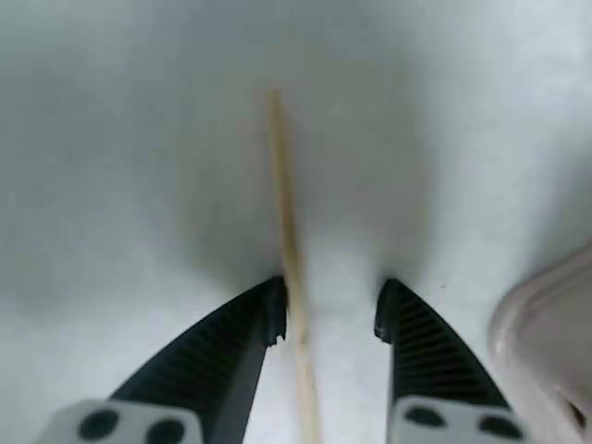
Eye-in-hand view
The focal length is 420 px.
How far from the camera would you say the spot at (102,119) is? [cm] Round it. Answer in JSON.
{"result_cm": 10}
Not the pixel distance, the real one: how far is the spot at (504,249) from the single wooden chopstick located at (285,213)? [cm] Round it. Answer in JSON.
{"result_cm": 6}
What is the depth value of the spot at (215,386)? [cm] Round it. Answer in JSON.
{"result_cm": 9}
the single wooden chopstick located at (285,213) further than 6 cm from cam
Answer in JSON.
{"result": true}
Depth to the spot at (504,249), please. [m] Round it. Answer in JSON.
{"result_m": 0.12}
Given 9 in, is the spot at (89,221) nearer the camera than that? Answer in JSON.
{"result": true}
